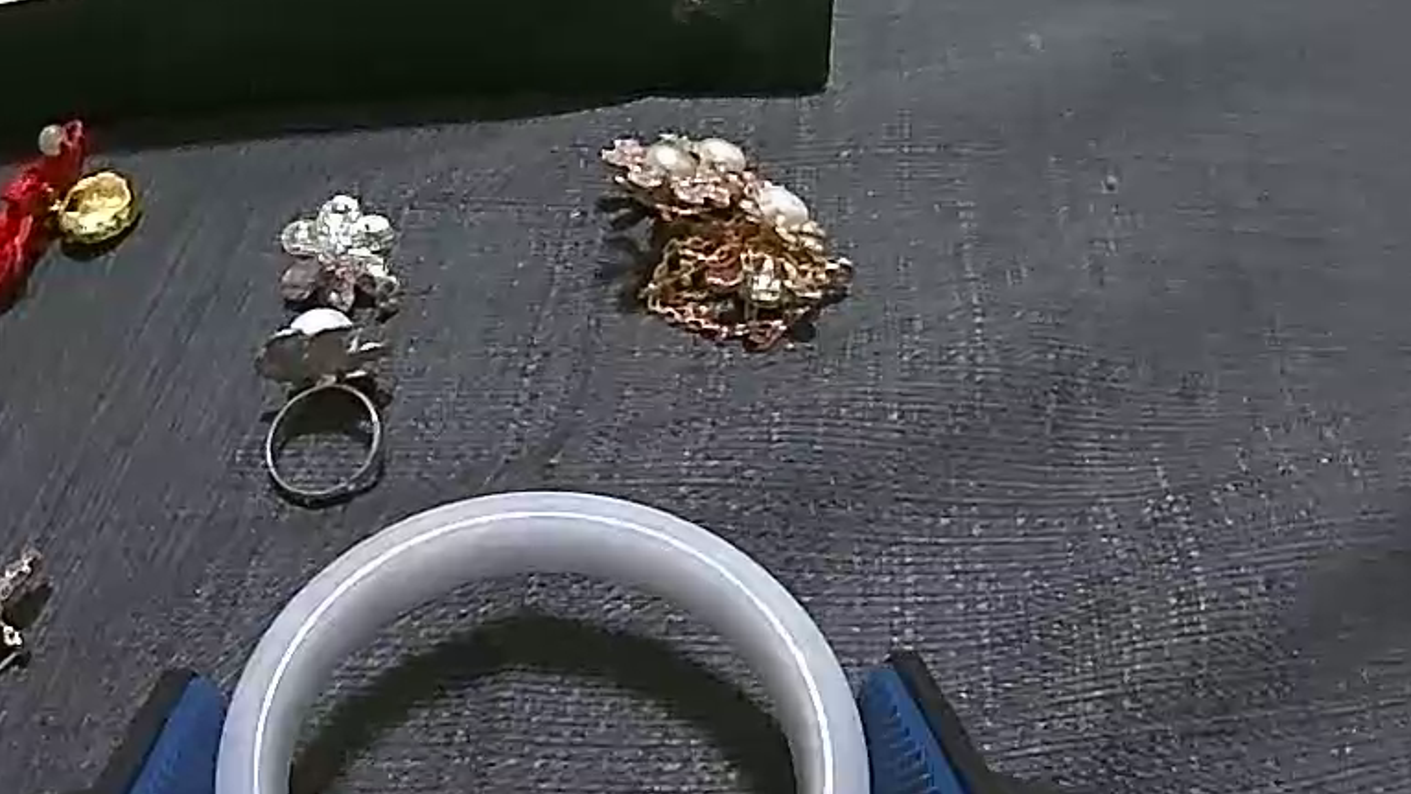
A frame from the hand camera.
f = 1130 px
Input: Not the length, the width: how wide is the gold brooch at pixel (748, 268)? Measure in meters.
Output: about 0.027 meters
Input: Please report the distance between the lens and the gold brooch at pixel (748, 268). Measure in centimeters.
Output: about 17.6 centimeters
